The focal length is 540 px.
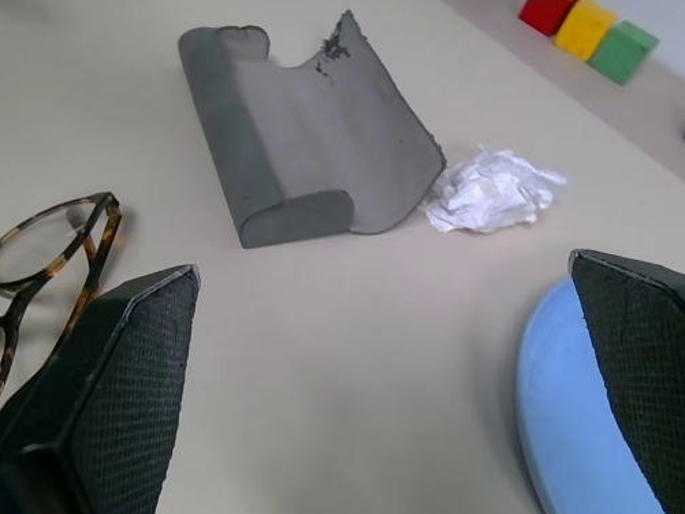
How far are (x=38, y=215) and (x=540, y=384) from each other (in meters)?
0.242

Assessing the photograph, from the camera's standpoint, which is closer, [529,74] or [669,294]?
[669,294]

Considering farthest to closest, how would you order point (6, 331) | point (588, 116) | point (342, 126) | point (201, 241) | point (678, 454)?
point (588, 116) → point (342, 126) → point (201, 241) → point (6, 331) → point (678, 454)

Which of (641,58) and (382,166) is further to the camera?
(641,58)

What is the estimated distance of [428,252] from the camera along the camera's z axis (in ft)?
1.002

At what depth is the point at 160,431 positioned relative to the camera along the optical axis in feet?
0.258

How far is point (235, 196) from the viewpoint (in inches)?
10.20

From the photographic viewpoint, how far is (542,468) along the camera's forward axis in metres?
0.214

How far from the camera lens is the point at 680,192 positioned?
0.444 meters

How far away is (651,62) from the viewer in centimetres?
58.9

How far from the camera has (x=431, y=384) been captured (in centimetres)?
24.8

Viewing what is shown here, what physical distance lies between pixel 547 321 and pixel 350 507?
0.131 meters

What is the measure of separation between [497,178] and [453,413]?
0.484ft

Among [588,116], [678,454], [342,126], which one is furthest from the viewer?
[588,116]

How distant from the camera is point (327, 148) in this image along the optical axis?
0.340 m

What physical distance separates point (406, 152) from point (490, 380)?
0.473ft

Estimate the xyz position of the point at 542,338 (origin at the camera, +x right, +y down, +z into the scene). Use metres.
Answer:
(0.095, 0.039, 0.257)

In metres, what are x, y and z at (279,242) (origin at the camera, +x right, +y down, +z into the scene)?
(-0.032, -0.007, 0.277)

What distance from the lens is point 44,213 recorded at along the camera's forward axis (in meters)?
0.245

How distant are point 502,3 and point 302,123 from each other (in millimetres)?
390

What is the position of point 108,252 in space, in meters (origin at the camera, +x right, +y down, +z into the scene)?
(-0.108, -0.002, 0.245)
